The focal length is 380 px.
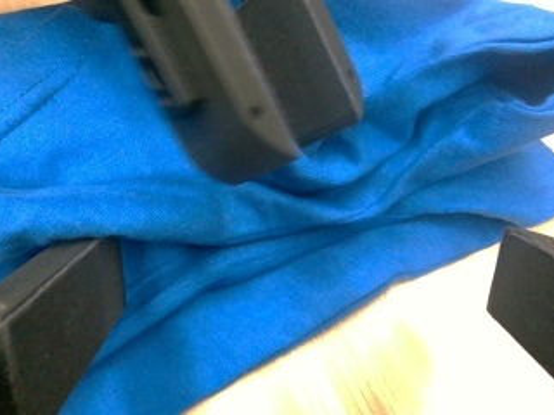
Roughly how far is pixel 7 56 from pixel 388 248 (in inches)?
5.00

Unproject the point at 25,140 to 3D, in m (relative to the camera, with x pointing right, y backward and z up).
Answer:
(-0.065, -0.094, 0.017)

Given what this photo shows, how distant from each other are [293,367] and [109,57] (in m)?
0.105

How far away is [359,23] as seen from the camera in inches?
5.30

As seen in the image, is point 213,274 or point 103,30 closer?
point 213,274

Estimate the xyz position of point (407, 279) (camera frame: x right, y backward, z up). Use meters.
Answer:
(0.041, -0.119, -0.023)

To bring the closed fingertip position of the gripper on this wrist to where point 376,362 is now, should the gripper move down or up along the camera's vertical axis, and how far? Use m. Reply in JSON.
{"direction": "down", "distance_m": 0.037}

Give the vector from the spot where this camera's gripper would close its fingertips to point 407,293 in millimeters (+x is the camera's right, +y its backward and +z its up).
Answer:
(34, -4, -20)

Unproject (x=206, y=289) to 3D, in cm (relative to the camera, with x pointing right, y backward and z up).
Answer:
(-1.8, -9.5, -2.1)

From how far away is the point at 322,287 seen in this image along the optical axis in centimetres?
11.1

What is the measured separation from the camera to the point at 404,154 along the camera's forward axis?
0.334 ft

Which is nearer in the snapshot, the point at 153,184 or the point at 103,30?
the point at 153,184

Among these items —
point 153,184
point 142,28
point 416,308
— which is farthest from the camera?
point 416,308

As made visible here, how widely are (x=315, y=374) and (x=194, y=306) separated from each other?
39 millimetres

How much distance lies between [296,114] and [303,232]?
32 millimetres

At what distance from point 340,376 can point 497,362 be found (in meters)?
0.046

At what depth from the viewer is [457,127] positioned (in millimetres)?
91

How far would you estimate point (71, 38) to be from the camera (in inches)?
4.52

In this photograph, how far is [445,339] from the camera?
11.0cm

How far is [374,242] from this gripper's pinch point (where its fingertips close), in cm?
2.4

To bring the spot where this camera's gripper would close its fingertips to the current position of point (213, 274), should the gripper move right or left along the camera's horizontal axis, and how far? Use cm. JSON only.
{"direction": "left", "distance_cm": 2.2}

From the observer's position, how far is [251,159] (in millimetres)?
71

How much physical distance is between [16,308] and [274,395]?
0.229 feet

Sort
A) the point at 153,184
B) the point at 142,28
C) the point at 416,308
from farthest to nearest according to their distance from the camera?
1. the point at 416,308
2. the point at 153,184
3. the point at 142,28

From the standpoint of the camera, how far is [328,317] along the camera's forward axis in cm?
10.9

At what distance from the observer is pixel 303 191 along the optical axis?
9.7 centimetres

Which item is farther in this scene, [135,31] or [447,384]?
[447,384]
